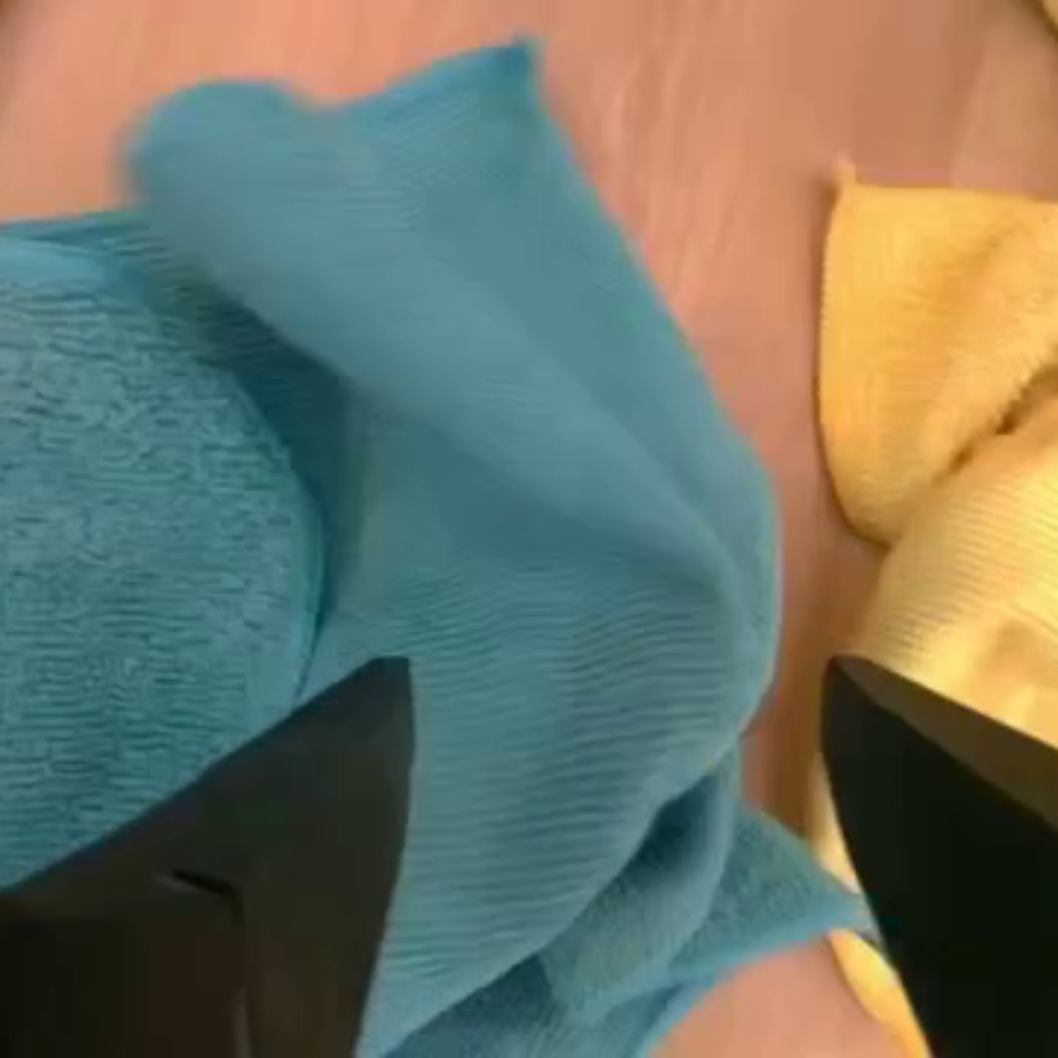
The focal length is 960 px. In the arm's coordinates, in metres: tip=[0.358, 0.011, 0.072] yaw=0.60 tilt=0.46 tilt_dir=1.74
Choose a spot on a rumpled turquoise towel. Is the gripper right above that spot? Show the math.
Rumpled turquoise towel: pixel (439, 559)
Going straight down, the gripper lands at: (561, 671)
Error right in the image ≈ -0.017 m
Error up in the image ≈ 0.016 m
Image right, in the arm's axes = (cos(yaw), sin(yaw)) = (cos(0.60), sin(0.60)) = (0.825, 0.565)
Image up, in the arm's axes = (-sin(yaw), cos(yaw)) = (-0.565, 0.825)
Move = error right × image right + error up × image up = -0.017 × (0.825, 0.565) + 0.016 × (-0.565, 0.825) = (-0.023, 0.004) m
Target = tip + move = (0.358, 0.011) + (-0.023, 0.004) = (0.335, 0.015) m
Distance to move = √((-0.023)² + 0.004²) = 0.023 m
Lined up (within 0.02 m)? 0.023 ≥ 0.02, so no
